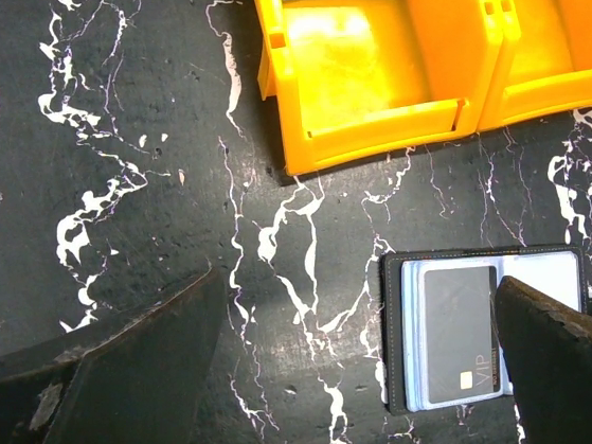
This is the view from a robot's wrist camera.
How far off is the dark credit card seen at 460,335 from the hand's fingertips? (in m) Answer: 0.171
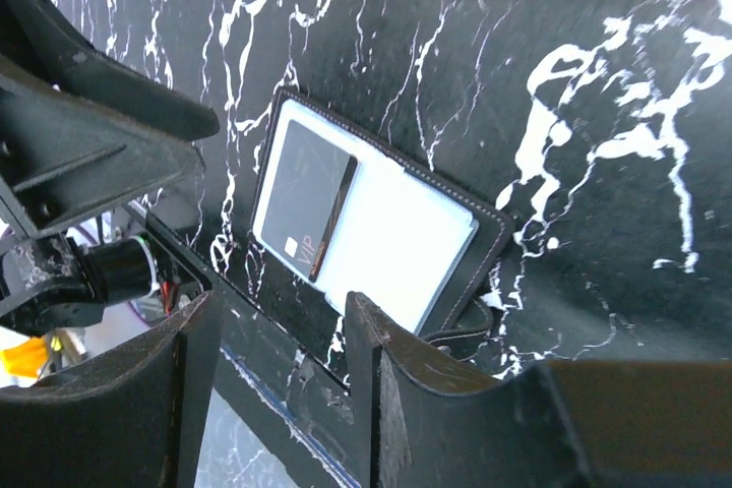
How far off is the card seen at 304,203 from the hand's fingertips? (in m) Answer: 0.120
